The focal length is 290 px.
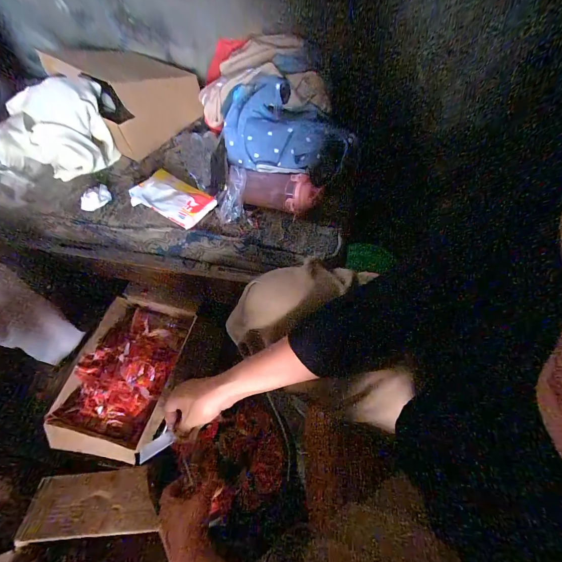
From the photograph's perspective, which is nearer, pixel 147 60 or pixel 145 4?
pixel 145 4

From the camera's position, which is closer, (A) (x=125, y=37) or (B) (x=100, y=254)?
(B) (x=100, y=254)

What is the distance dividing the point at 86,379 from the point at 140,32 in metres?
0.870

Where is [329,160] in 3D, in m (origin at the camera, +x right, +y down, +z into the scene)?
(0.103, -0.256, 0.617)

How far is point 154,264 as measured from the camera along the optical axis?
65.4 cm

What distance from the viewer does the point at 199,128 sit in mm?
784

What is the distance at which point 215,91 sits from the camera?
65.5 cm

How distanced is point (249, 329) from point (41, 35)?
102.5cm

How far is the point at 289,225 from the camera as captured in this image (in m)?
0.615

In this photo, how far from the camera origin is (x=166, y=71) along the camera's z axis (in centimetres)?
80.7

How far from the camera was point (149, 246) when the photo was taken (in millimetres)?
640

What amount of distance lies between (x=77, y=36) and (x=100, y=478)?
1108 millimetres

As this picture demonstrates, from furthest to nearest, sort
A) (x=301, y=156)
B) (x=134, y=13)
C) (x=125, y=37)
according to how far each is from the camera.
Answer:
(x=125, y=37) > (x=134, y=13) > (x=301, y=156)

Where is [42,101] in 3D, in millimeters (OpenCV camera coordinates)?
(-505, -381, 617)

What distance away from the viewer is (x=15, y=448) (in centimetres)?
63.9

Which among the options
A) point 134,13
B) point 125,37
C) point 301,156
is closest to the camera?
point 301,156

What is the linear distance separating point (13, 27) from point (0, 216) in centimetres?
55.6

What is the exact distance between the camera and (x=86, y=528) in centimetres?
56.9

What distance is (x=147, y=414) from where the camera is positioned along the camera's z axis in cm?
68.1

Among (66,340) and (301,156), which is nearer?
(301,156)

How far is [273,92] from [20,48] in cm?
81.7

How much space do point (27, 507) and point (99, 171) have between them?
746 mm

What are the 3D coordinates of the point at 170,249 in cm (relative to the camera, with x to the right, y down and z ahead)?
(-24.4, -6.9, 63.8)
